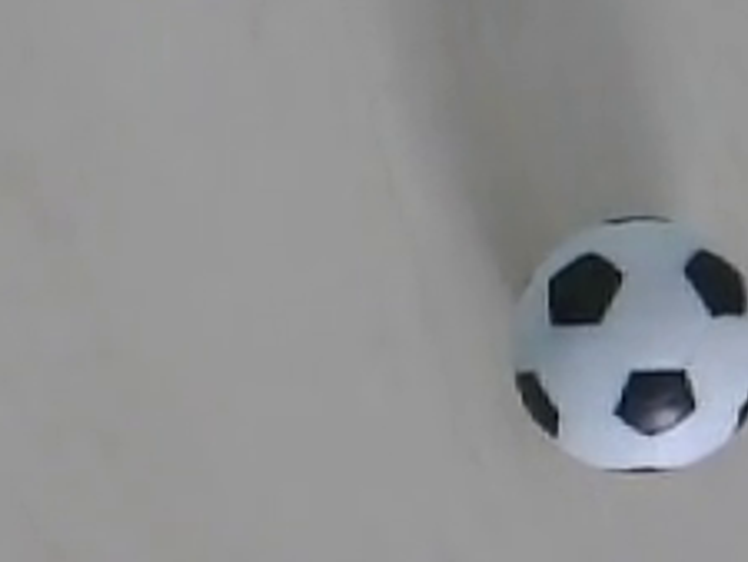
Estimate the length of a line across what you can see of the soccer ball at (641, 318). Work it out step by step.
True size ≈ 3.4 cm
Endpoints: (641, 214), (641, 470)
Size in the image = 470 − 214 = 256 px
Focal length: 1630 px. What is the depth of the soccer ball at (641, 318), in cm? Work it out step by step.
Depth = focal length × true size ÷ size in the image = 1630 × 3.4 ÷ 256 = 21.6 cm
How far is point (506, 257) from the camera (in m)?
0.245
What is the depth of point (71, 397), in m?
0.244
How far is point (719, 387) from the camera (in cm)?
21.3
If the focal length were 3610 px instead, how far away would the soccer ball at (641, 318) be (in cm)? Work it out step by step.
Depth = focal length × true size ÷ size in the image = 3610 × 3.4 ÷ 256 = 47.9 cm
